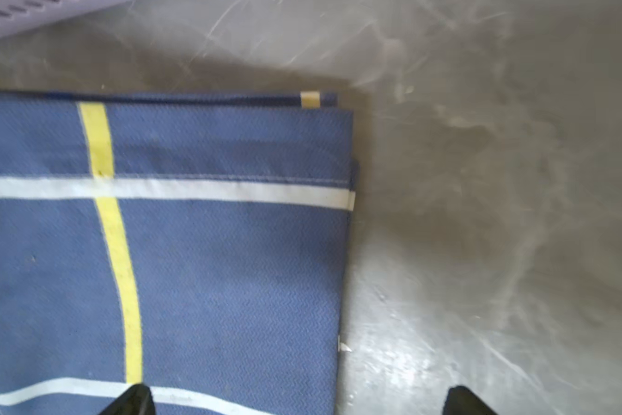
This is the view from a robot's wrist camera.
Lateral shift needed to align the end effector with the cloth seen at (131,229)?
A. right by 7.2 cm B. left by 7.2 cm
B

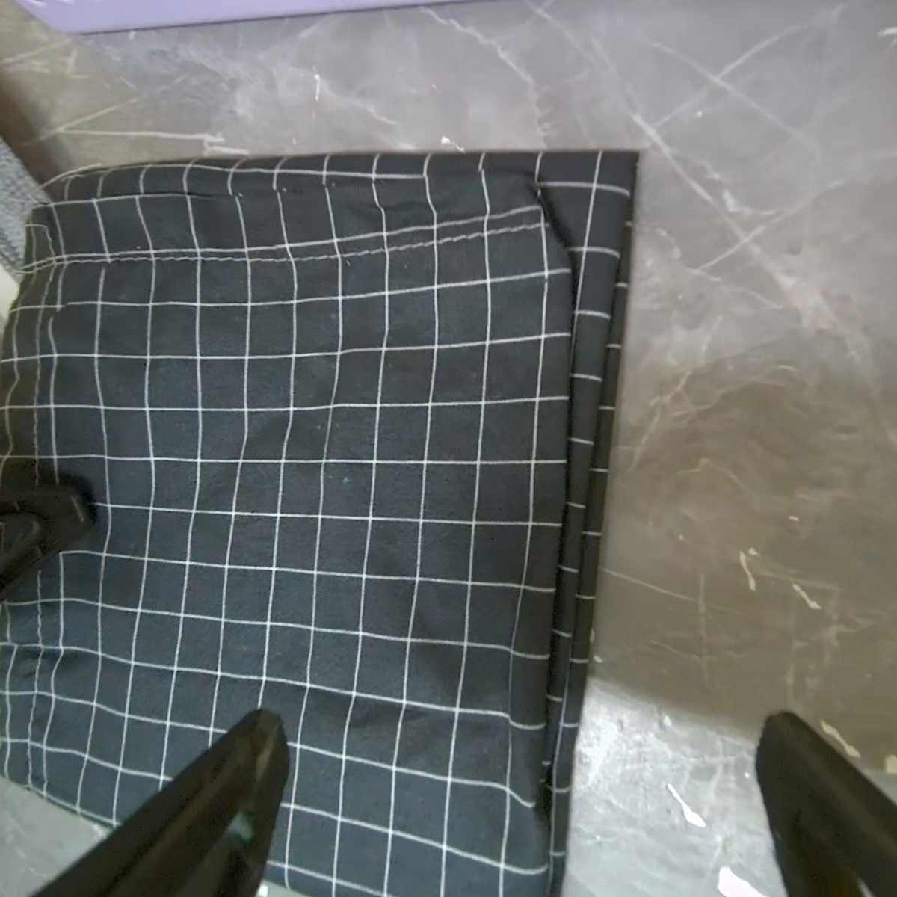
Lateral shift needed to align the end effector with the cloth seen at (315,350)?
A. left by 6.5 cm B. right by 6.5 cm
A

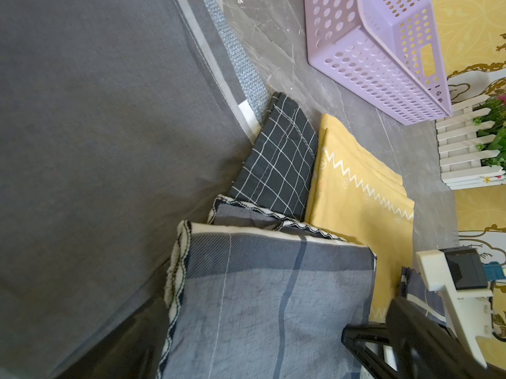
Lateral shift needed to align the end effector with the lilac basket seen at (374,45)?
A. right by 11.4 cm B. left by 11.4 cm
A

